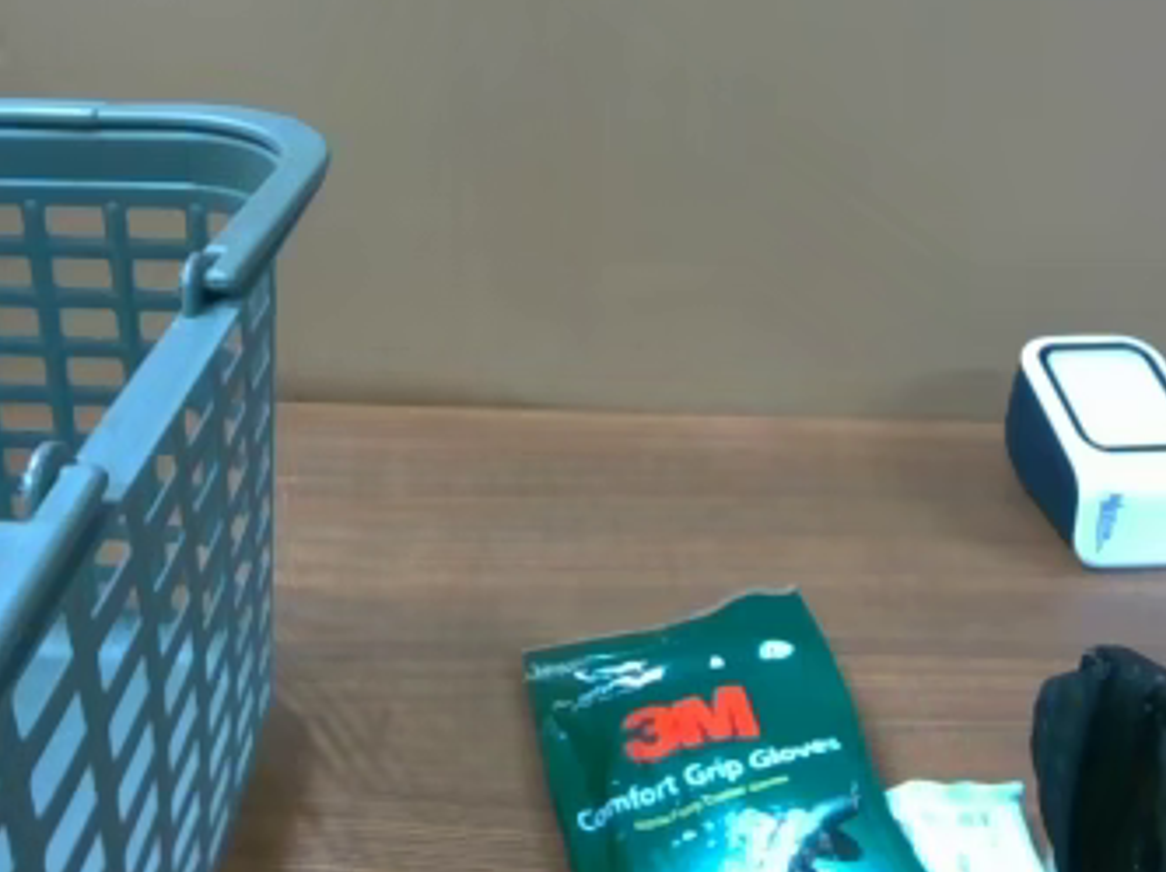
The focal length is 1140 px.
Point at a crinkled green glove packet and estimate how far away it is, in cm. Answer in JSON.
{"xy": [719, 807], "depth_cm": 44.6}
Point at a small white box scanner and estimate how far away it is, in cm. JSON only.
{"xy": [1108, 443], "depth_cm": 62.9}
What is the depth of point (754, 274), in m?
0.742
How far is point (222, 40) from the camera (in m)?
0.701
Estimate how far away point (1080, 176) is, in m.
0.698
